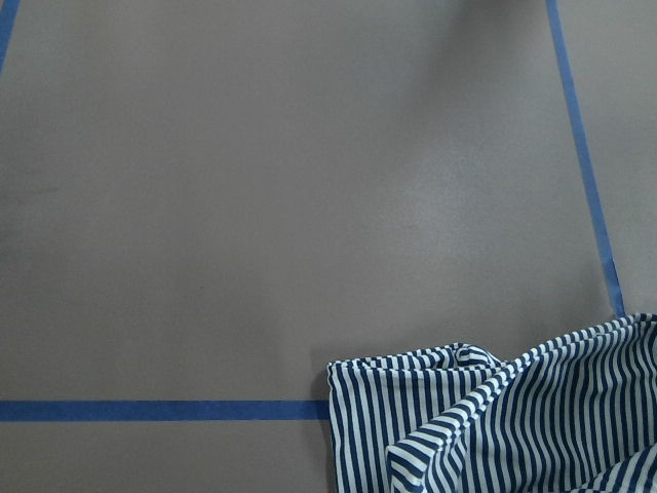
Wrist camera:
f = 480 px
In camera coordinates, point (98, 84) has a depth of thirty centimetres.
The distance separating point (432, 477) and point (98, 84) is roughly thirty centimetres.
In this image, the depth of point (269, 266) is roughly twenty-eight centimetres.
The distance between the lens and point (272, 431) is twenty-five centimetres.
